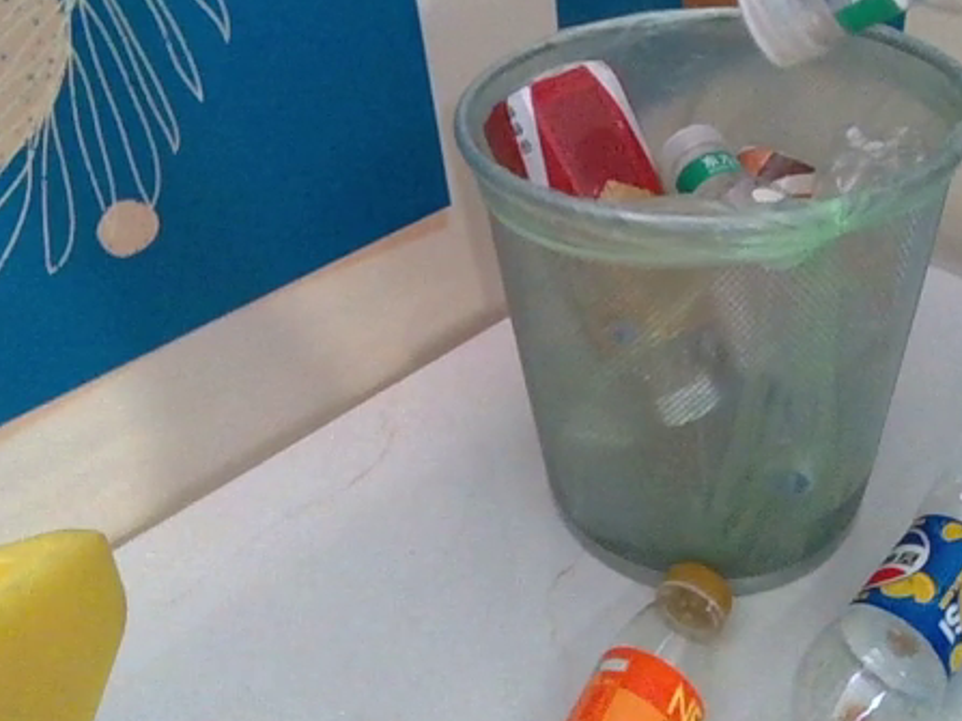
For the next grasp on the blue-labelled bottle at (876, 672), shift left or shift right?
right
Measure how far the blue-labelled bottle at (876, 672) sits above or below the gripper's centerline in the wrist view. Report lengths in millimetres.
289 mm down
How far in the gripper's pointing direction does the blue-labelled bottle at (876, 672) lie beyond the fingertips in millimetres?
around 214 mm
